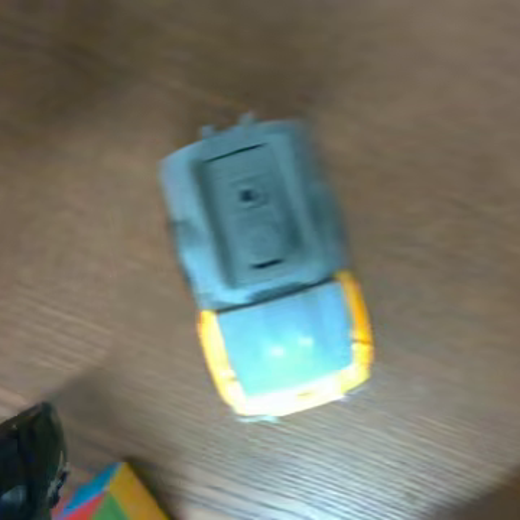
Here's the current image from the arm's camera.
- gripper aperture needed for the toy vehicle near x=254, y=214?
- Approx. 48 mm.
